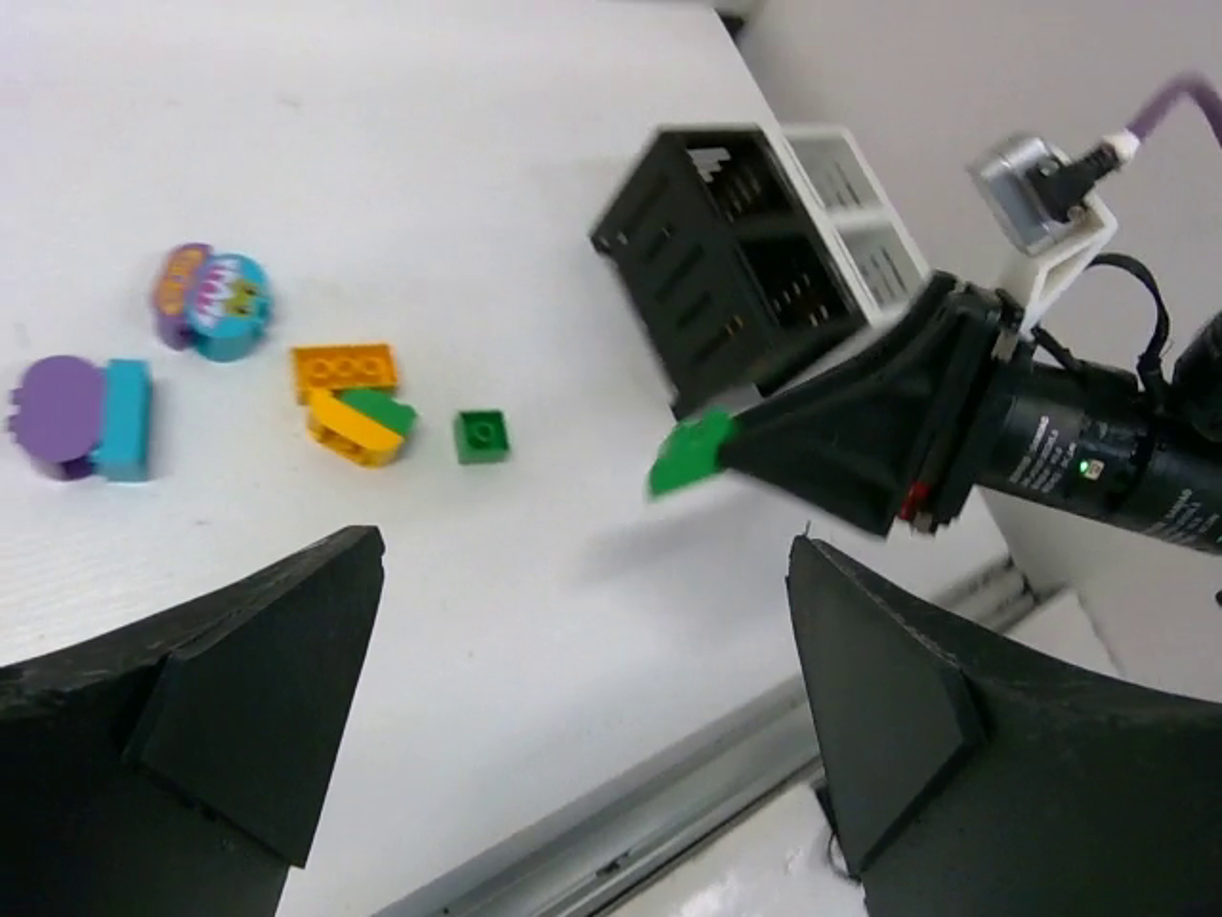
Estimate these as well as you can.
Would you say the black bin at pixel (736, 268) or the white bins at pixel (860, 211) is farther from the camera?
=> Looks like the white bins.
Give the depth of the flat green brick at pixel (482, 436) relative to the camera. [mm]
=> Somewhere near 523 millimeters.
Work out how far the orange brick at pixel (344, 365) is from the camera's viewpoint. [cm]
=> The depth is 49 centimeters.
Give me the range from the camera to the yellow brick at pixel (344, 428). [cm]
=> Approximately 46 centimeters.
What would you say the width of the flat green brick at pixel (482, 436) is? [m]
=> 0.04 meters, roughly.
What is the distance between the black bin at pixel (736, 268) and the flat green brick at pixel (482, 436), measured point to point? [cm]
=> Around 21 centimeters, point to point.
